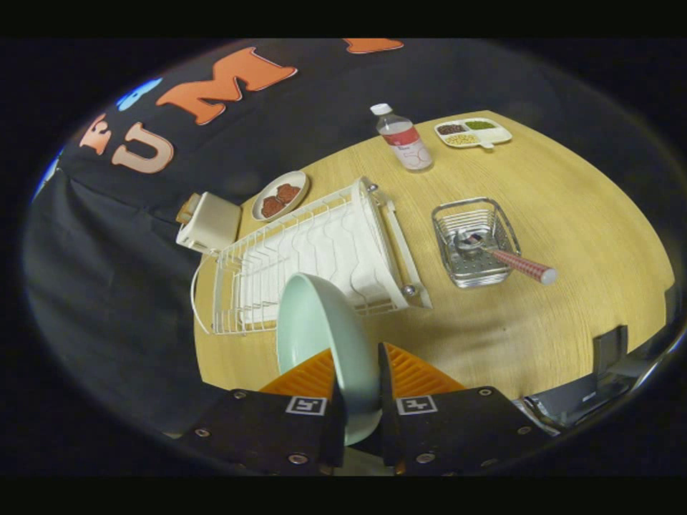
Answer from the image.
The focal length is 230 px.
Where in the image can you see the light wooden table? (535, 322)
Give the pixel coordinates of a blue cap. I don't see a blue cap.
